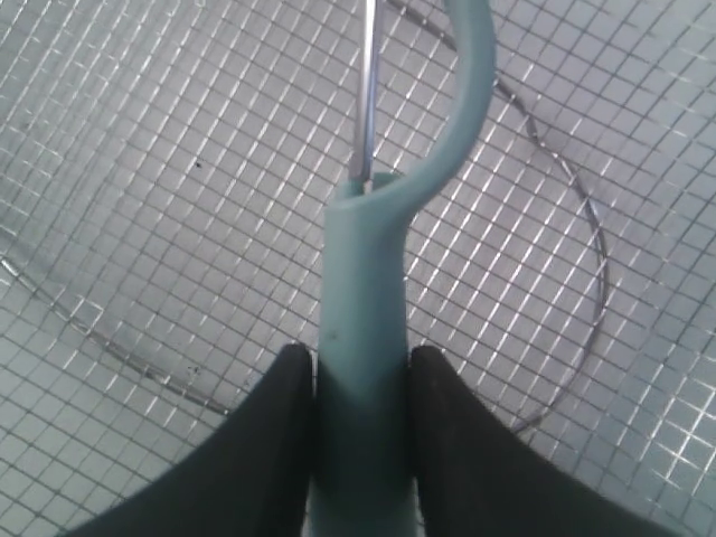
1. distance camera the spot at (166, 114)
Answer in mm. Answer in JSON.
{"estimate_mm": 246}
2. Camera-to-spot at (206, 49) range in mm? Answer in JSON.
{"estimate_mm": 243}
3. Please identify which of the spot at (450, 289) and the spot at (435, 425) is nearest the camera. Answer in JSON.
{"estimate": "spot at (435, 425)"}
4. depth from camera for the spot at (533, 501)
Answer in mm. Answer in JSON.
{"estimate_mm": 63}
